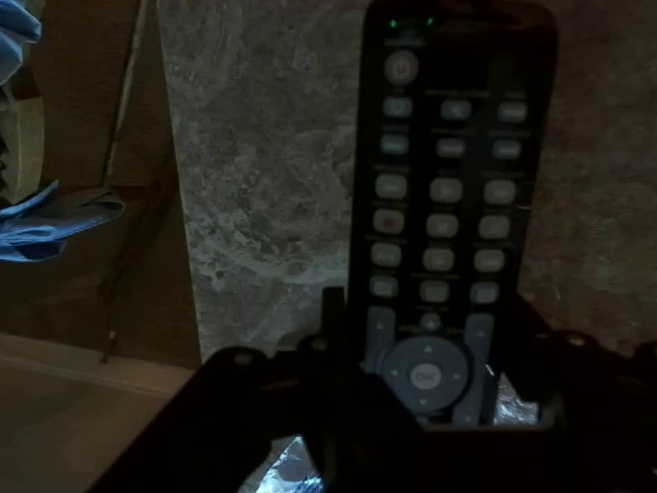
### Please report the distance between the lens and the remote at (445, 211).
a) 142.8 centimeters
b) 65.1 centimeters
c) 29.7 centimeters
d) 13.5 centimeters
d

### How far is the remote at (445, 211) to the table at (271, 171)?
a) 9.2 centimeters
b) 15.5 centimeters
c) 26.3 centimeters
b

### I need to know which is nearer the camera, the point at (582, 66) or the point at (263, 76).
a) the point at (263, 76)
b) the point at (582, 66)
b

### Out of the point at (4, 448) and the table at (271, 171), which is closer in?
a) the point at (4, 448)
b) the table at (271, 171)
b

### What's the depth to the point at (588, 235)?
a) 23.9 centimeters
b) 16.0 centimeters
a

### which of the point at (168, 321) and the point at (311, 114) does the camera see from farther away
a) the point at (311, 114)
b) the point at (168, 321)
b

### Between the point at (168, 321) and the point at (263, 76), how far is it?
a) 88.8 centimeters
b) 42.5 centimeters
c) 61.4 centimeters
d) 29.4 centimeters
a

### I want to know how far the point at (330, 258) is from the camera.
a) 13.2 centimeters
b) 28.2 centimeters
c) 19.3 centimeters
b

